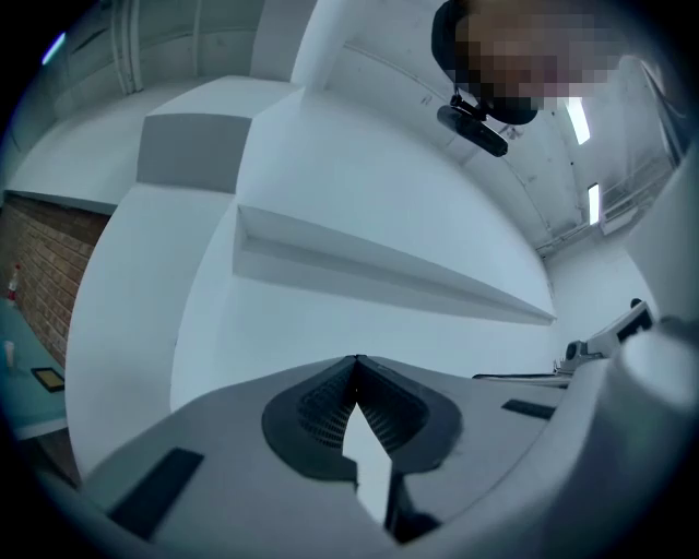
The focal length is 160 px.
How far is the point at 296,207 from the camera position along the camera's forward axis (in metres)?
0.433

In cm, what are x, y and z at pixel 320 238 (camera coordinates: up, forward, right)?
(12.8, 50.8, -9.9)

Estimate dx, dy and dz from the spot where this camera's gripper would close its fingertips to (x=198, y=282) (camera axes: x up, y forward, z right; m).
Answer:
(0.047, 0.147, -0.312)

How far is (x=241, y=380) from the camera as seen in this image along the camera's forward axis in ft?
1.198

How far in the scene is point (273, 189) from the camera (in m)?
0.424

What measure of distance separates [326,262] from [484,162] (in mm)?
2151

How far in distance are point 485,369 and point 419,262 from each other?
84.6 centimetres

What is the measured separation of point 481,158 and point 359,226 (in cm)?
199.8

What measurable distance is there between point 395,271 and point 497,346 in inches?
39.22

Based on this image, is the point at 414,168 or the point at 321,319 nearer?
the point at 321,319

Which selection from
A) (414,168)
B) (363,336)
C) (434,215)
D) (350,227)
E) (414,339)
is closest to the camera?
(350,227)

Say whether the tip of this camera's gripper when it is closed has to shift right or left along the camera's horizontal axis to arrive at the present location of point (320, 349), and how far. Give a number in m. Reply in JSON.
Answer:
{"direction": "left", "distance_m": 0.106}

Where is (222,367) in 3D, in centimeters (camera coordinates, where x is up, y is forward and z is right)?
(-24.6, 35.5, -36.0)

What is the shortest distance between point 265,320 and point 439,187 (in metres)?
1.162

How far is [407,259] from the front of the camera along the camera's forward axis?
1.920 feet

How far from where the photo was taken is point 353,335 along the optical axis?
0.544 meters

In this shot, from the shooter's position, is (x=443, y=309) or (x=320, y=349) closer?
(x=320, y=349)

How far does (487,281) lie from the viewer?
2.444 ft

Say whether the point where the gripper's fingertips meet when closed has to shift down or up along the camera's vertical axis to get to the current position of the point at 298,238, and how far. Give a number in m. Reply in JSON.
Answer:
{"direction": "up", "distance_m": 0.185}

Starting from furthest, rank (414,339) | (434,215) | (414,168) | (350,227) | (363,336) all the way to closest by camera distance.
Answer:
1. (414,168)
2. (434,215)
3. (414,339)
4. (363,336)
5. (350,227)

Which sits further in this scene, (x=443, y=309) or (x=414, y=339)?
(x=443, y=309)

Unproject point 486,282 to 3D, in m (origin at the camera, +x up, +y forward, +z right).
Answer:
(-0.018, 0.733, 0.713)

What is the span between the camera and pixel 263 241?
52.6 cm

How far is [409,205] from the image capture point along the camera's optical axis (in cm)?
65.5

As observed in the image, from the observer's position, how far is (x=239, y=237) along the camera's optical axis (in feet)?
1.417

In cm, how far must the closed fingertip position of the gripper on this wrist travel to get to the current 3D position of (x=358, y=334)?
46.5

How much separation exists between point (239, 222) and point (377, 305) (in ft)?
1.771
